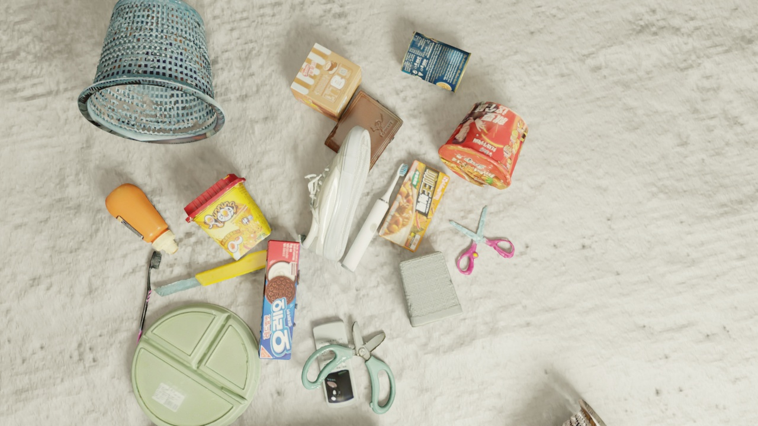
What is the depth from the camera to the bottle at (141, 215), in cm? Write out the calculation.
Opposite edges: (110, 192), (178, 248)
Physical size parallel to the image plane ≈ 15.7 cm
Size in the image = sqrt((178 - 110)^2 + (248 - 192)^2) = 88 px
Focal length ≈ 540 px
Distance from the camera = focal length * physical size / size in the image = 540 * 15.7 / 88 = 96.3 cm
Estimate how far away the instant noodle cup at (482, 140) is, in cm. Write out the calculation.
Opposite edges: (516, 113), (464, 179)
Physical size parallel to the image plane ≈ 14.7 cm
Size in the image = sqrt((516 - 464)^2 + (179 - 113)^2) = 84 px
Distance from the camera = focal length * physical size / size in the image = 540 * 14.7 / 84 = 94.5 cm
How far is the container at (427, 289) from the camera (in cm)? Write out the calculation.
Opposite edges: (419, 256), (437, 320)
Physical size parallel to the image plane ≈ 11.7 cm
Size in the image = sqrt((437 - 419)^2 + (320 - 256)^2) = 66 px
Distance from the camera = focal length * physical size / size in the image = 540 * 11.7 / 66 = 95.7 cm
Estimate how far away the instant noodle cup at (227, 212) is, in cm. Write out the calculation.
Opposite edges: (207, 189), (253, 247)
Physical size parallel to the image plane ≈ 13.0 cm
Size in the image = sqrt((253 - 207)^2 + (247 - 189)^2) = 74 px
Distance from the camera = focal length * physical size / size in the image = 540 * 13.0 / 74 = 94.9 cm
